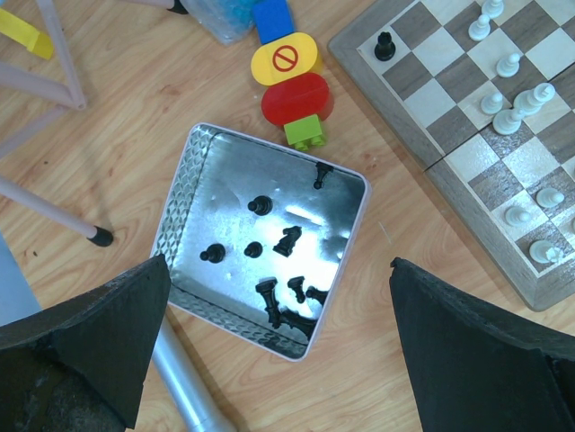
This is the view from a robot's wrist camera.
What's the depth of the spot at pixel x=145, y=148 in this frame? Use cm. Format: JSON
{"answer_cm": 42.5}
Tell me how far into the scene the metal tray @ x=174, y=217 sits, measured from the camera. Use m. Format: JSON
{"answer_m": 0.382}
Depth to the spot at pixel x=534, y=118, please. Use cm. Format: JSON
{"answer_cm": 30.6}
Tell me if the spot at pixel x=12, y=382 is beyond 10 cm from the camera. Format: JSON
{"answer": false}
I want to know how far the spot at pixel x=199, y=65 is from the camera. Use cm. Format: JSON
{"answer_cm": 40.9}
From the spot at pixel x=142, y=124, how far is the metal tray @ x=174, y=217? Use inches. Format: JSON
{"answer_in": 4.8}
